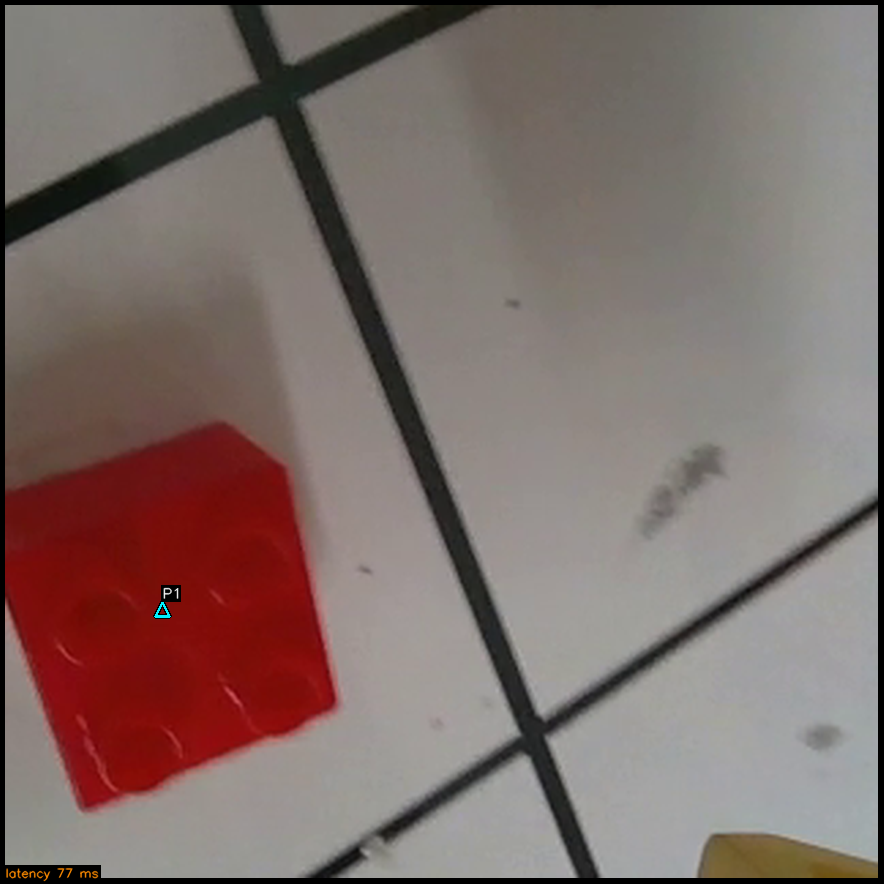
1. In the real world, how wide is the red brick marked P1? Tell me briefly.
roughly 3.1 cm
